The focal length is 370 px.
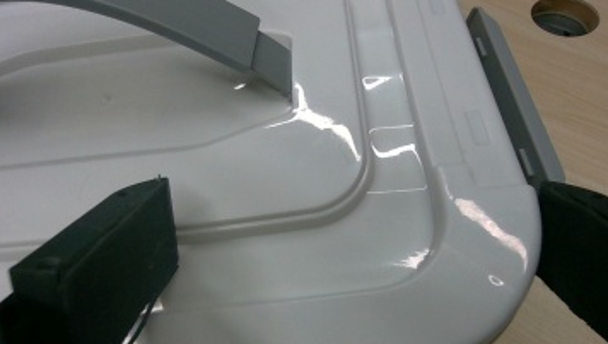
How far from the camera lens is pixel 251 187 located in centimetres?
10.1

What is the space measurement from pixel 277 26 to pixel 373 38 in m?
0.041

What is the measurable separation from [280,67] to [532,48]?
0.809ft

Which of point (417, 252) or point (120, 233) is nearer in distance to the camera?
point (120, 233)

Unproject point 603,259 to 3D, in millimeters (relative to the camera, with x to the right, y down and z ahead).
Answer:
(55, 16, 66)

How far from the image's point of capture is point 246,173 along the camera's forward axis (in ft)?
0.340

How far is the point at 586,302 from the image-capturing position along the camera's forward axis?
0.071 metres

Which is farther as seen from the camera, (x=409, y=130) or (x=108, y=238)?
(x=409, y=130)

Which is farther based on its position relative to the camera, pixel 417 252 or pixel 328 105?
pixel 328 105

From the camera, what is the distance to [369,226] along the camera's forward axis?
93 millimetres

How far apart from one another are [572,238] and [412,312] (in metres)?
0.035

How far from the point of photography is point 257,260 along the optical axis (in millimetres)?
92

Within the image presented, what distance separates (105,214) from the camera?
68mm

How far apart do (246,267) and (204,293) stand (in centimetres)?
1.1

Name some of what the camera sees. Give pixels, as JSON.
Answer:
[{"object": "clasp", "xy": [516, 103]}]

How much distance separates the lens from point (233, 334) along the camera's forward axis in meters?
0.080

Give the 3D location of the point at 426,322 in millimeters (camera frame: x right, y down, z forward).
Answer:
(25, 31, 76)

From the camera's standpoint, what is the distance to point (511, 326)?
19.1cm
